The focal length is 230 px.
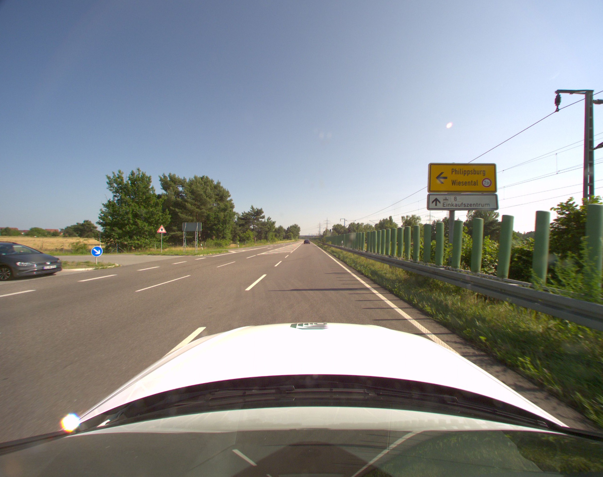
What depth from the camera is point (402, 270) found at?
26.4 feet

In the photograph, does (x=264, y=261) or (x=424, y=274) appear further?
(x=264, y=261)

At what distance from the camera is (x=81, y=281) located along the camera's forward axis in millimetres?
9097

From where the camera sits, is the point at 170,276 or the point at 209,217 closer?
the point at 170,276

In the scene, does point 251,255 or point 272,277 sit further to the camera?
point 251,255

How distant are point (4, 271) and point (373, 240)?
53.9 feet

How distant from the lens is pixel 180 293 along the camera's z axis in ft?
21.6

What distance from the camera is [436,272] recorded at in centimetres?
593

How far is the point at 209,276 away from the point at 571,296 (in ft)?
33.0

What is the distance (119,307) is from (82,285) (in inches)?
190

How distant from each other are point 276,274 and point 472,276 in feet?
23.1

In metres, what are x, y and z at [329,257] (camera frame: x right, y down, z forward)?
(1.95, 1.63, 18.11)

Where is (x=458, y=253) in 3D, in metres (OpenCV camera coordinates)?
(3.84, 0.40, 5.67)

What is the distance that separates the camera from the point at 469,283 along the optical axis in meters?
4.64

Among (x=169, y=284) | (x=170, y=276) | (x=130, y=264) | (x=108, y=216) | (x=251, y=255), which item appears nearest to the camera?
(x=169, y=284)

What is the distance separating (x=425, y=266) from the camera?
625 cm

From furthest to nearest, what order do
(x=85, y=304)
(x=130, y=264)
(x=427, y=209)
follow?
(x=130, y=264) → (x=427, y=209) → (x=85, y=304)

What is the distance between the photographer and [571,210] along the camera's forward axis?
244 inches

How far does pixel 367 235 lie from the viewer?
13.8 meters

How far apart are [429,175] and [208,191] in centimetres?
4384

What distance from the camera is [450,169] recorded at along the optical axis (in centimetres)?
693

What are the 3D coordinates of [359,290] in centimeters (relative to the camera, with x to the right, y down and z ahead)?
(155, 153, 654)

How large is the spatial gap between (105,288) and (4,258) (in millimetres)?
6220
